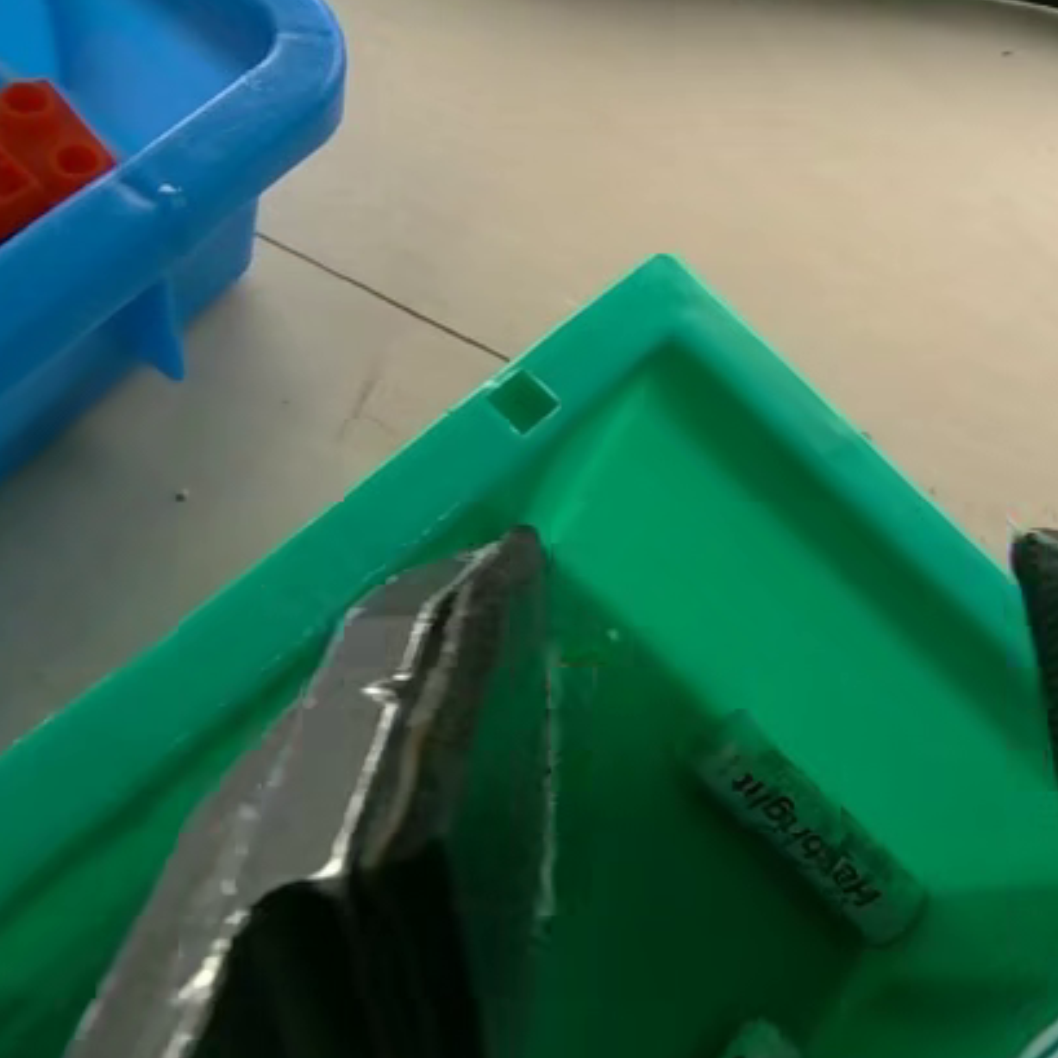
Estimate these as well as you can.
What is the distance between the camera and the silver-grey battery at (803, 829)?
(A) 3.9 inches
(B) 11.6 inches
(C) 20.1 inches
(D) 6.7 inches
D
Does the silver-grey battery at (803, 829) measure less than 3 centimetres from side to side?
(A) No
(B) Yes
B
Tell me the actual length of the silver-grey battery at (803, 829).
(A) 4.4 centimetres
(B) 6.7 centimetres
A
